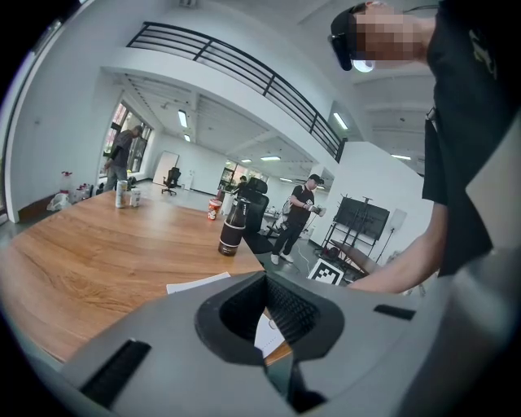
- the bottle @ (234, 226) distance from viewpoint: 18.9in
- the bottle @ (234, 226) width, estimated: 3.1in
